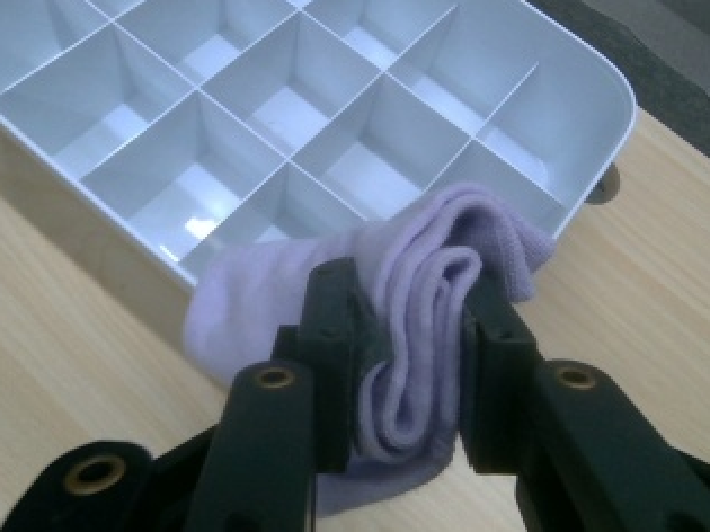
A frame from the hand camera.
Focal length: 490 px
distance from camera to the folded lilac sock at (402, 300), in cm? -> ~8.2cm
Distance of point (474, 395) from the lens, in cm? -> ~7.6cm
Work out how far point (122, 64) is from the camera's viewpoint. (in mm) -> ~277mm
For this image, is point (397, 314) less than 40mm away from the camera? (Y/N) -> N
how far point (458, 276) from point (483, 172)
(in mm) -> ~204mm
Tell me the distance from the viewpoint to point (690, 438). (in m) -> ~0.282m
